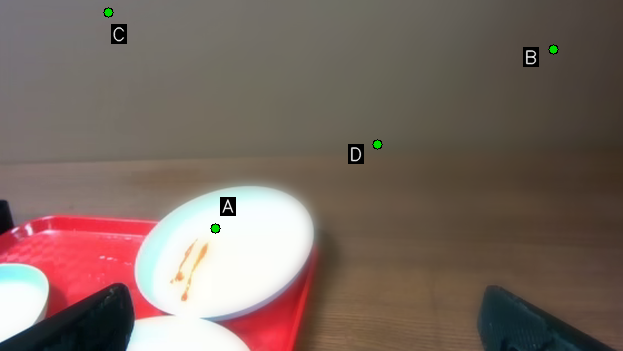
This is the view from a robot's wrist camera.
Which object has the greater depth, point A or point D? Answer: Point D.
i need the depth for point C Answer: 55.5 cm.
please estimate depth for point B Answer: 52.2 cm.
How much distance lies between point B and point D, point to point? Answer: 28.8 cm.
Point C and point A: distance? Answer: 40.4 cm.
